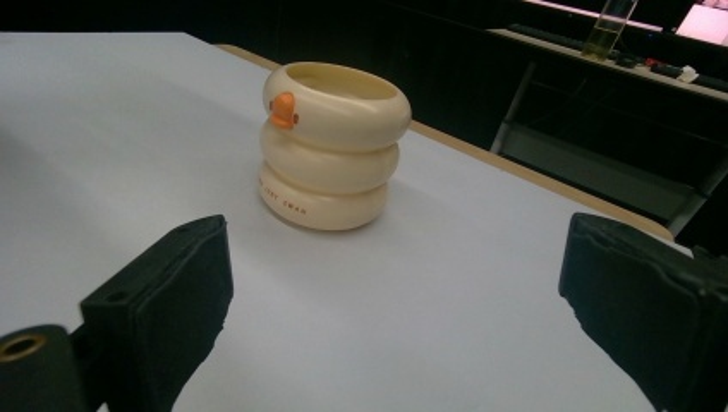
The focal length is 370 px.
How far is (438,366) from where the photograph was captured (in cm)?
20.0

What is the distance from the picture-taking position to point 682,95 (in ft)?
3.153

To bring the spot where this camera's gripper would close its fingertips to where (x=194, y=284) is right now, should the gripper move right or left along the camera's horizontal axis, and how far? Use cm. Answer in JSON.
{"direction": "left", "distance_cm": 4.2}

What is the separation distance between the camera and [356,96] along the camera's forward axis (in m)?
0.293

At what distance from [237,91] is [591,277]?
478mm

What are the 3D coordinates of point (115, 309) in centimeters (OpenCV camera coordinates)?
(-3.8, 1.6, 5.6)

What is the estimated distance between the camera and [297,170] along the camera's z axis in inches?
9.61

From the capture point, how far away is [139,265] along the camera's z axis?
0.068 metres

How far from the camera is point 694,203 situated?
4.592 ft

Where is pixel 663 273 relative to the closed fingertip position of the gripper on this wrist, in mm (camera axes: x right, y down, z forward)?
(42, 5, -50)

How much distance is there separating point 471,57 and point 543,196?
4.345ft

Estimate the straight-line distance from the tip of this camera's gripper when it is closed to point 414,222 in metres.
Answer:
0.204

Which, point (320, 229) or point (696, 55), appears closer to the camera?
point (320, 229)

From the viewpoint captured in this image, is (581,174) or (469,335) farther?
(581,174)

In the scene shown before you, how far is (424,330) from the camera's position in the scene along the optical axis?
0.717 ft

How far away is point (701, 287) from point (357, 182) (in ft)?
0.670

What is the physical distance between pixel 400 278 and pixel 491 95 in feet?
5.119

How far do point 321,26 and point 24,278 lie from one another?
1707 mm

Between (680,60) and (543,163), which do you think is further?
(543,163)

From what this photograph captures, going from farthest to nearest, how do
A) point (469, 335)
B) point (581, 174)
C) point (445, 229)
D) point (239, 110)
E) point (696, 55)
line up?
point (581, 174), point (696, 55), point (239, 110), point (445, 229), point (469, 335)

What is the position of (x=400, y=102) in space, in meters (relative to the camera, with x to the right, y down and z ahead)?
(0.025, -0.069, 0.248)

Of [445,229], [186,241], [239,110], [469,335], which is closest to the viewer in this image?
[186,241]

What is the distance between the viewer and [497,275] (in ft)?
0.910

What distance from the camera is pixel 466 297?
0.819 ft

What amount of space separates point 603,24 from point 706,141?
700mm

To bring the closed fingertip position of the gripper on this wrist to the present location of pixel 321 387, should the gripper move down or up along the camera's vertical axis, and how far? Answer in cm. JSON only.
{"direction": "down", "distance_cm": 7.9}

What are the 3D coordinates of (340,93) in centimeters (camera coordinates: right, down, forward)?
(-1.8, -8.9, 29.5)
